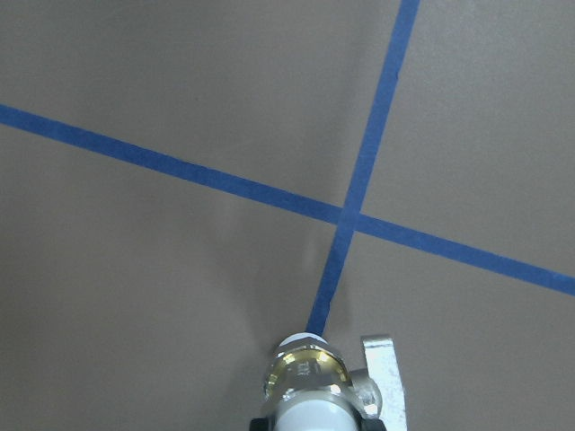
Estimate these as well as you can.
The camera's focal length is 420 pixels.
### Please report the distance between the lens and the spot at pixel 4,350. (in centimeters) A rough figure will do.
23cm

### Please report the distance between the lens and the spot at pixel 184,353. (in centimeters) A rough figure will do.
23cm

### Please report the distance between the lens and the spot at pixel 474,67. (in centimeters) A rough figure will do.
23cm

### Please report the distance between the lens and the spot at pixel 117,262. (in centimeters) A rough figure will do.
23cm

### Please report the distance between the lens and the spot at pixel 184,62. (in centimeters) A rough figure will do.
22cm

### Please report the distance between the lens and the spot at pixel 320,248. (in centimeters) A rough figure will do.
23cm

